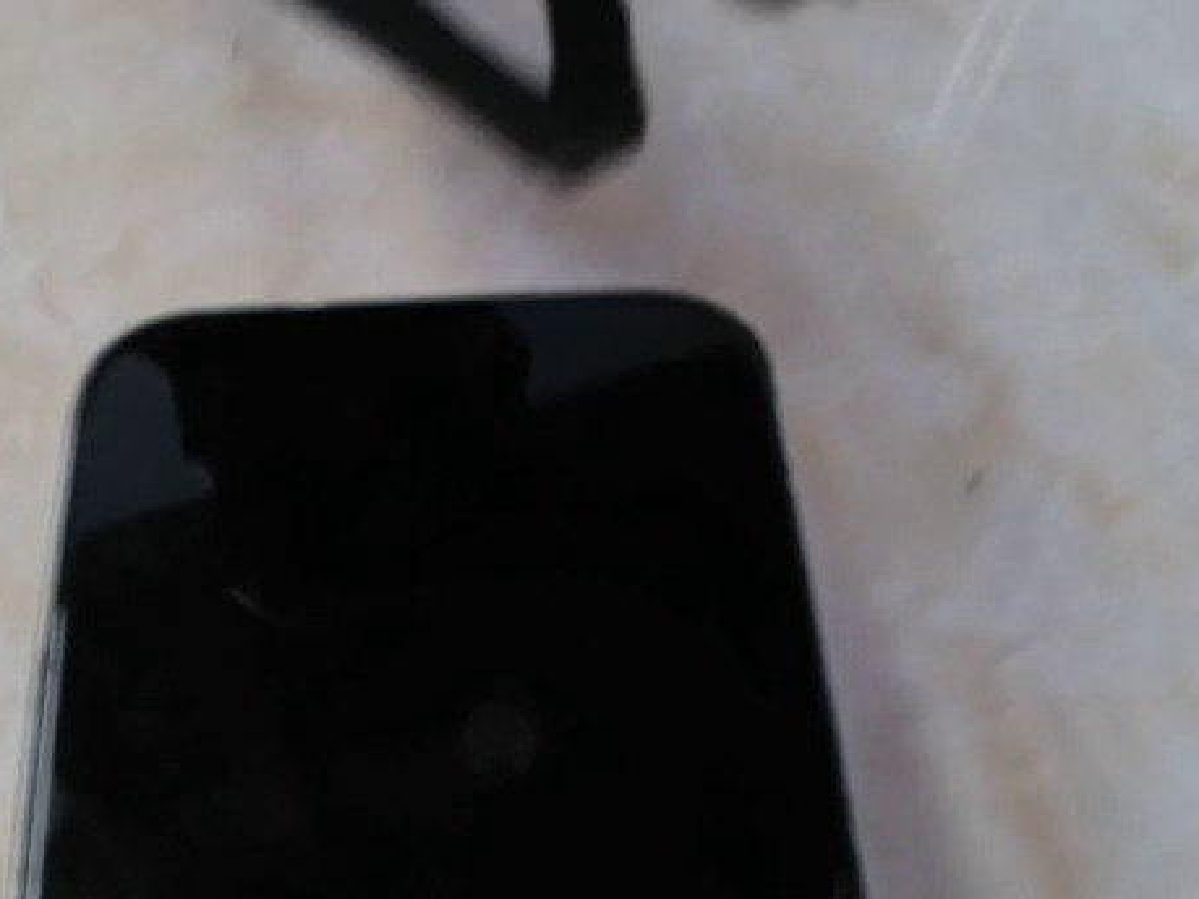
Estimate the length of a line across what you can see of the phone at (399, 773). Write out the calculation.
Physical size ≈ 6.8 cm
Edge pixels: (30, 773), (839, 773)
Size in pixels = 839 − 30 = 809 px
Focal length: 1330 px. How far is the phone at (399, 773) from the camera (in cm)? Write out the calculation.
Depth = focal length × physical size / size in pixels = 1330 × 6.8 / 809 = 11.2 cm
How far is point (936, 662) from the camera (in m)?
0.251
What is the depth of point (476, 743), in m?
0.110
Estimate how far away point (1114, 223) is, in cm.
34.9
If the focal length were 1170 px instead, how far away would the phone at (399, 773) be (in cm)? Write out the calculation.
Depth = focal length × physical size / size in pixels = 1170 × 6.8 / 809 = 9.8 cm
